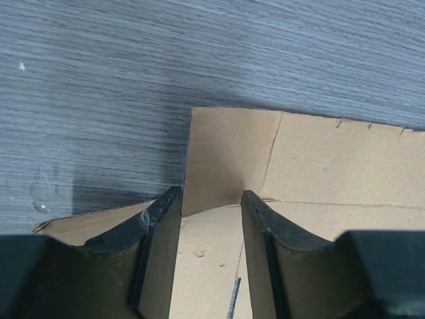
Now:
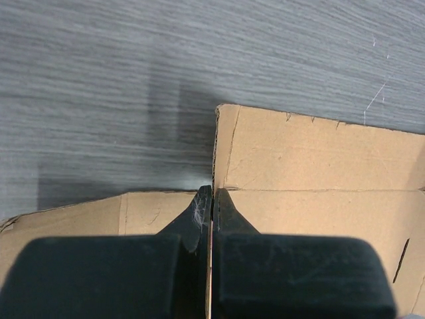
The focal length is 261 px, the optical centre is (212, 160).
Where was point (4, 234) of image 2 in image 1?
hidden
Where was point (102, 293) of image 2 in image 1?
on the gripper
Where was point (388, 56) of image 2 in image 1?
out of view
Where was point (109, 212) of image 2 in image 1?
hidden
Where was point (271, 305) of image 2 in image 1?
on the gripper
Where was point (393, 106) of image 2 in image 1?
out of view
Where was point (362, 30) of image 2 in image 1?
out of view
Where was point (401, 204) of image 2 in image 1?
out of view
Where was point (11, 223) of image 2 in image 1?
moved
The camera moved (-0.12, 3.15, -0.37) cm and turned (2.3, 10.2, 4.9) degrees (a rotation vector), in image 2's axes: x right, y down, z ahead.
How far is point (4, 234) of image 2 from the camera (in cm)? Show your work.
Same point in image 1: hidden, so can't triangulate
Depth by eye ≈ 13.6 cm
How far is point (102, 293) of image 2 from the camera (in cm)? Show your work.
Same point in image 1: it moves with the camera, so can't triangulate
Depth by eye ≈ 3.0 cm
